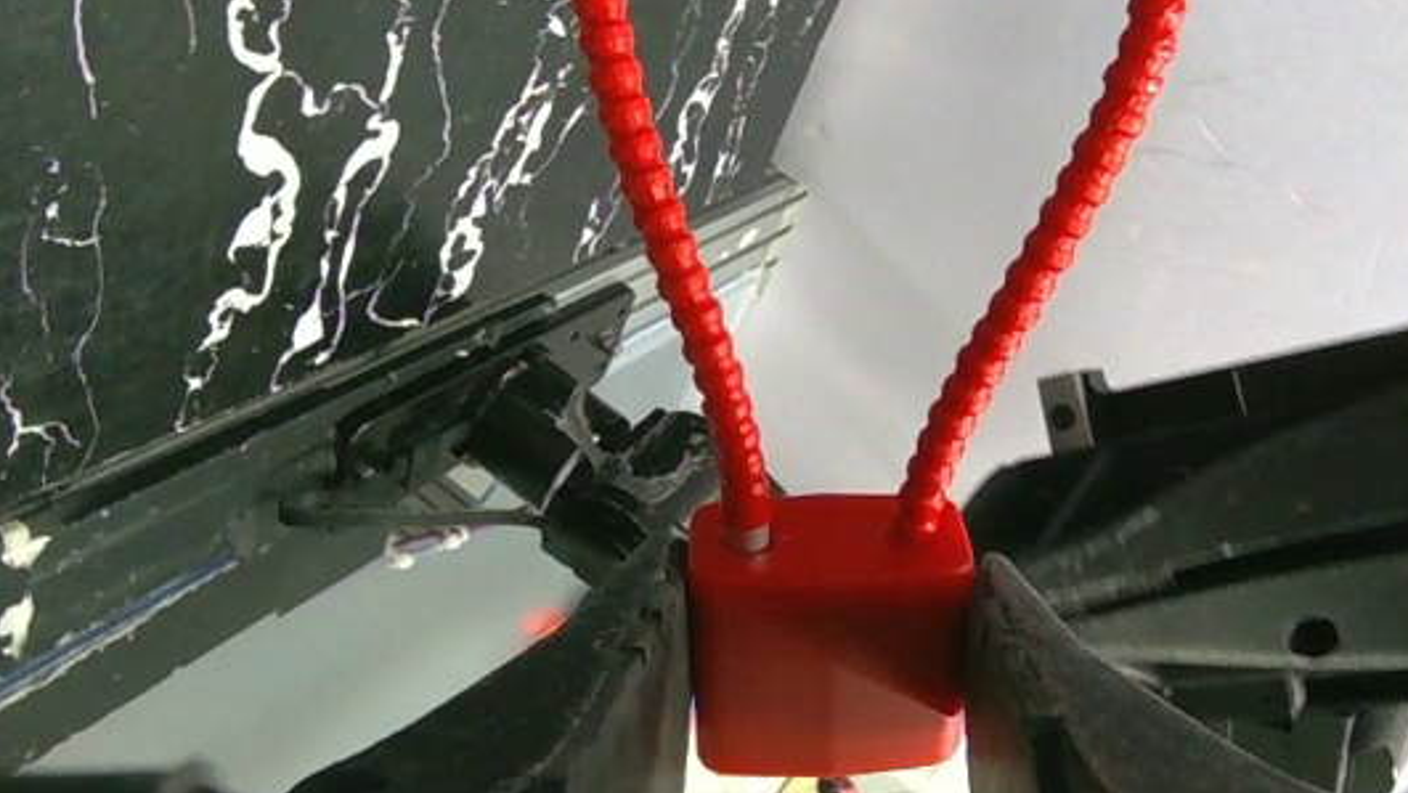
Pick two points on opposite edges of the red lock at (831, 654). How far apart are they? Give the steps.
Actual size ≈ 3.5 cm
Endpoints: (831, 497), (831, 775)
Size in the image = 775 - 497 = 278 px
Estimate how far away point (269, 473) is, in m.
0.45
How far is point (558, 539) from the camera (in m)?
0.52
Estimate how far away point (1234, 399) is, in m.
0.24
